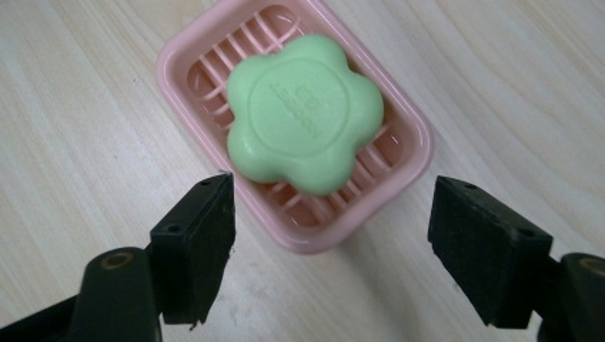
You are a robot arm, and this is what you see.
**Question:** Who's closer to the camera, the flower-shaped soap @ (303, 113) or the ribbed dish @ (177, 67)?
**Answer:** The flower-shaped soap.

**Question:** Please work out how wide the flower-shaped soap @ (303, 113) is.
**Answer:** 5.8 centimeters.

